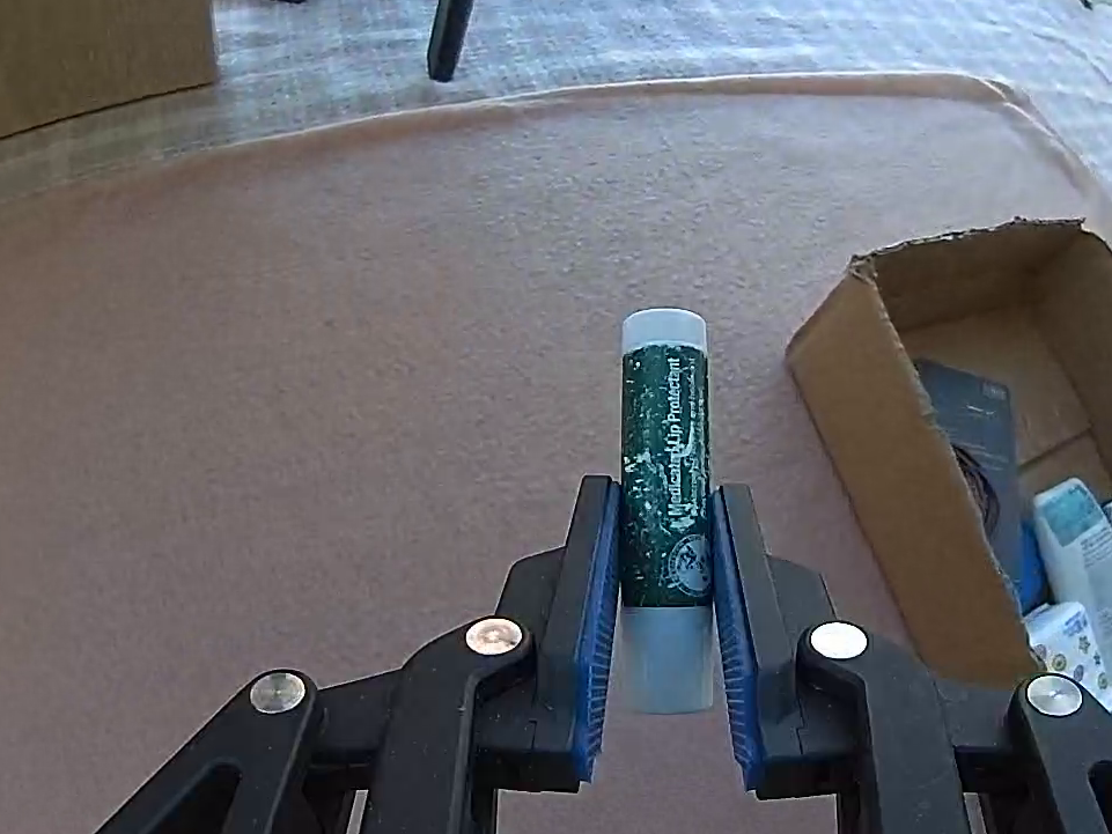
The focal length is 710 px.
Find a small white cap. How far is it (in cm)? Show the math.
Position in the image: (657, 324)
Opposite edges: (623, 331), (706, 328)
Size in the image = sqrt((706 - 623)^2 + (331 - 328)^2) = 83 px
Real size ≈ 1.5 cm
Distance = focal length * real size / size in the image = 710 * 1.5 / 83 = 12.8 cm
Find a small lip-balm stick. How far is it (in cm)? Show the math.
Position in the image: (663, 544)
Opposite edges: (623, 511), (707, 511)
Size in the image = 707 - 623 = 84 px
Real size ≈ 1.4 cm
Distance = focal length * real size / size in the image = 710 * 1.4 / 84 = 11.8 cm
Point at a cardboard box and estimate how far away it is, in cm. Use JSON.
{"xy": [1037, 309], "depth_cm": 33.8}
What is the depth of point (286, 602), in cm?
18.2
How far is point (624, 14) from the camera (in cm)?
39.4
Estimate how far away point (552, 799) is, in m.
0.175
